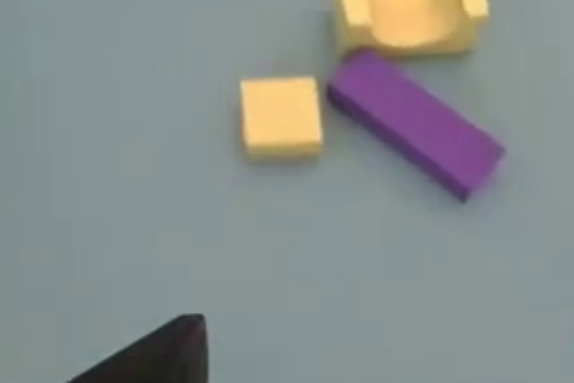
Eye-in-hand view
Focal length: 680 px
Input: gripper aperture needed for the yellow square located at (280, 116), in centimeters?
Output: 3.2 cm wide.
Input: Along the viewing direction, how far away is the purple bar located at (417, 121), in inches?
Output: Roughly 10.9 in from the viewpoint.
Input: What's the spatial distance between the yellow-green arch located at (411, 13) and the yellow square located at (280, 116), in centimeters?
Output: Approximately 7.6 cm.
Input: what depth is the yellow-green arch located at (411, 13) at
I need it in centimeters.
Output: I'd say 29.3 cm.
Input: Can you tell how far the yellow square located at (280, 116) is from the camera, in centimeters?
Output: The camera is 27.3 cm from the yellow square located at (280, 116).
